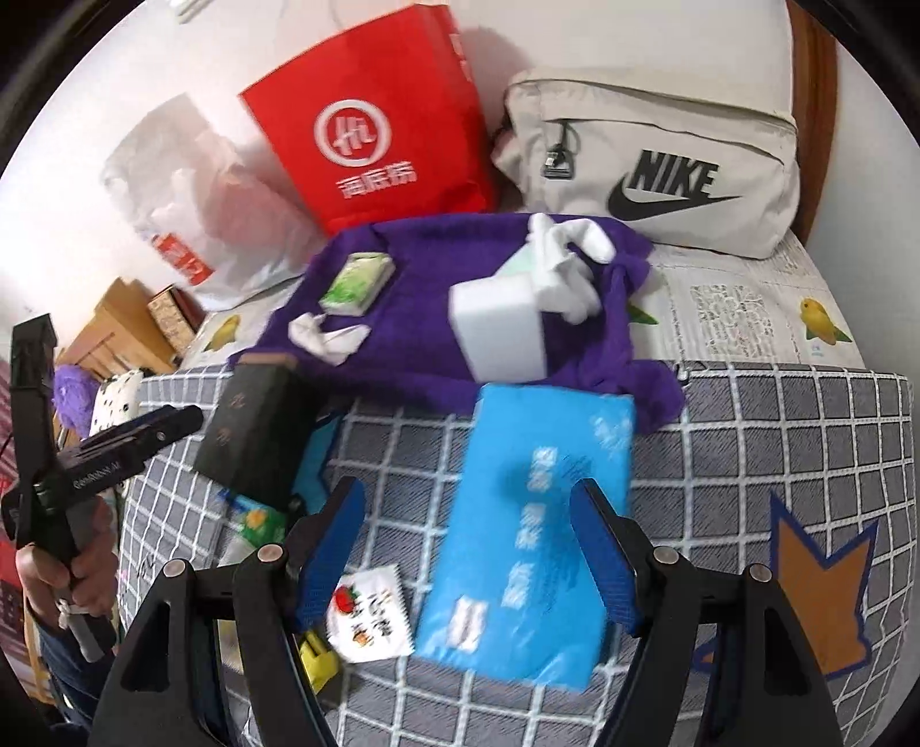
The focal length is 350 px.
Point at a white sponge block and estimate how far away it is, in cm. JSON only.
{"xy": [496, 322], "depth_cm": 20.0}
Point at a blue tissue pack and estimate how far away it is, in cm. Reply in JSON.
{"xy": [512, 605], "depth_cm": 13.7}
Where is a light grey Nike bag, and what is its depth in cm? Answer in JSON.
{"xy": [675, 157], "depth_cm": 23.0}
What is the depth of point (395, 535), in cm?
22.8
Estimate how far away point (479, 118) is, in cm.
32.2
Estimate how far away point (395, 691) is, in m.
0.17
